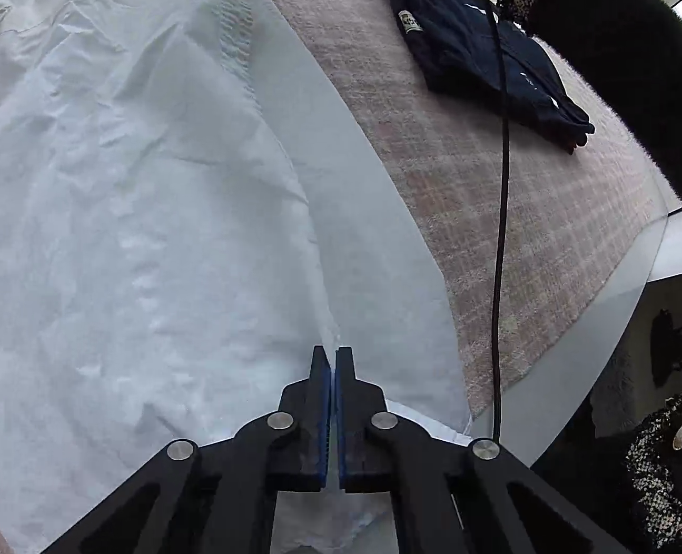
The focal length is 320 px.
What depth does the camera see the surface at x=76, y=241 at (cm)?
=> 10.2 cm, roughly.
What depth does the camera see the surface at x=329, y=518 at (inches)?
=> Looks like 4.6 in.
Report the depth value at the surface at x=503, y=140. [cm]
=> Maybe 24.7 cm.
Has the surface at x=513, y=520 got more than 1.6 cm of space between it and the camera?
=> yes
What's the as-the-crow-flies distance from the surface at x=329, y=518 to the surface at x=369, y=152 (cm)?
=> That's roughly 19.4 cm.
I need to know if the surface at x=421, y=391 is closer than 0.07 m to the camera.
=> no
